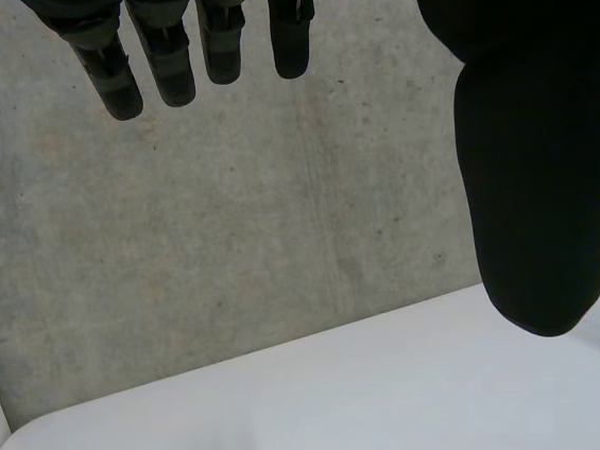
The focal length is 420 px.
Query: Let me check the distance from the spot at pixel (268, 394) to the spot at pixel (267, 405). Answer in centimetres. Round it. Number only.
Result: 3
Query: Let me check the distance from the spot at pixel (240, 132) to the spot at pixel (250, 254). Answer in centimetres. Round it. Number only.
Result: 20
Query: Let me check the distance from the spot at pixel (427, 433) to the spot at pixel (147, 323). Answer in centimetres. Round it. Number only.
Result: 47
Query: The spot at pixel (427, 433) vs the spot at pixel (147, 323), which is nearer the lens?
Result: spot at pixel (427, 433)
